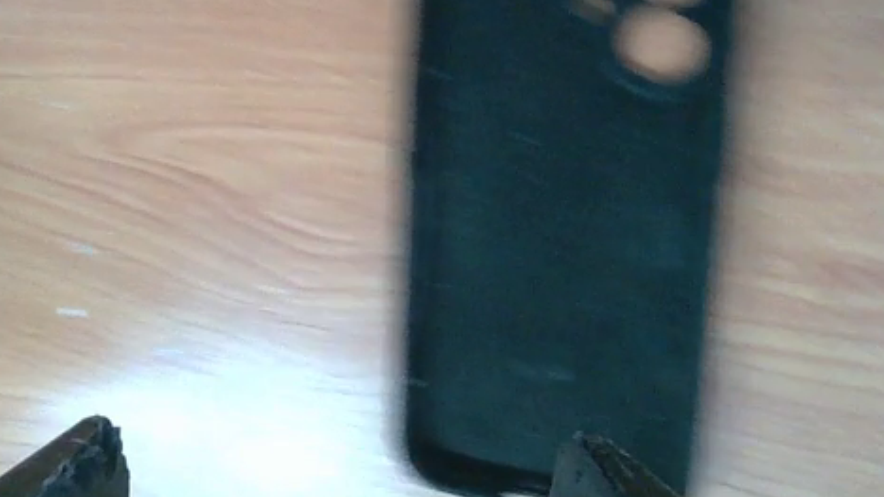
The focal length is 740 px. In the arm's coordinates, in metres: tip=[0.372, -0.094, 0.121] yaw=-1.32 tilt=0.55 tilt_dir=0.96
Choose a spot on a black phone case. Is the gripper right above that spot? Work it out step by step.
Black phone case: pixel (567, 171)
Spot straight below the gripper: (500, 293)
Error right in the image ~ 0.016 m
Error up in the image ~ 0.032 m
Image right, in the arm's axes = (cos(yaw), sin(yaw)) = (cos(-1.32), sin(-1.32)) = (0.248, -0.969)
Image up, in the arm's axes = (-sin(yaw), cos(yaw)) = (0.969, 0.248)
Move = error right * image right + error up * image up = 0.016 * (0.248, -0.969) + 0.032 * (0.969, 0.248) = (0.035, -0.008) m
Goal = tip + move = (0.372, -0.094) + (0.035, -0.008) = (0.407, -0.102) m
Length of the move = sqrt(0.035**2 + (-0.008)**2) = 0.036 m
Lined up (within 0.02 m)? 0.036 >= 0.02, so no
